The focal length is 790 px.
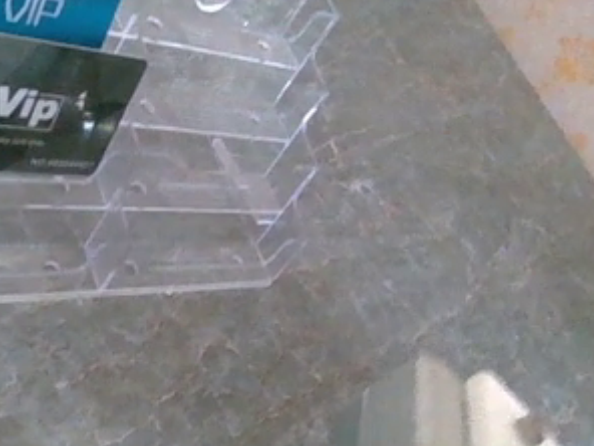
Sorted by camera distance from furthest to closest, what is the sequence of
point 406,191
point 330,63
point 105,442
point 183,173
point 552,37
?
point 552,37 → point 330,63 → point 406,191 → point 183,173 → point 105,442

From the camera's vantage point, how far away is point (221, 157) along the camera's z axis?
0.392 metres

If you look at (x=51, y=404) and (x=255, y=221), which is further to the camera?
(x=255, y=221)

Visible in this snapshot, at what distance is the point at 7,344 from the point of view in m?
0.264

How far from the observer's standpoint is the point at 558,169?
2.331 ft

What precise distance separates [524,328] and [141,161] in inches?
11.43

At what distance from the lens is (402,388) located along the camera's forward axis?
14.4cm

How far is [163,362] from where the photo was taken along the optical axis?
306 mm

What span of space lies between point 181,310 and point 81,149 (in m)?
0.084

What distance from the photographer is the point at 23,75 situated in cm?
24.7

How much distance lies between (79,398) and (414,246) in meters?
0.260

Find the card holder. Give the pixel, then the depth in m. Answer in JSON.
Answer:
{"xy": [83, 224], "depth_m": 0.315}

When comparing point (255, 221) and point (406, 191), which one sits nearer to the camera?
point (255, 221)

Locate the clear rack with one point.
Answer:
(199, 181)

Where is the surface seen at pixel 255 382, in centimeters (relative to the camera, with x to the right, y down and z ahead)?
(-1.8, 6.7, 33.5)

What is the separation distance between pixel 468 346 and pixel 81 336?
24.7 cm

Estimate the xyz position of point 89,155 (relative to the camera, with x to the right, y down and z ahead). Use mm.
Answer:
(-77, -25, 287)

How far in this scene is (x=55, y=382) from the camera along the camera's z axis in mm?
268

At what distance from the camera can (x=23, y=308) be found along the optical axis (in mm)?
276
